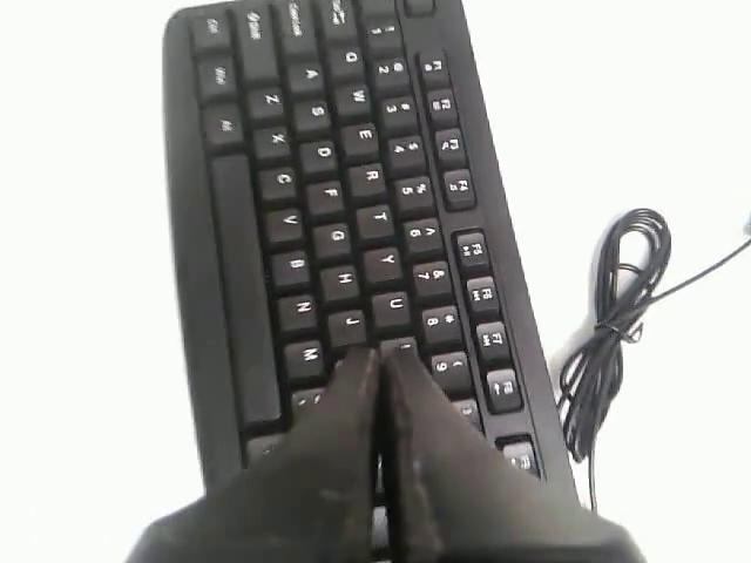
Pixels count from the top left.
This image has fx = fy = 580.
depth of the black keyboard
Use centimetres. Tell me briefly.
Approximately 25.3 cm.
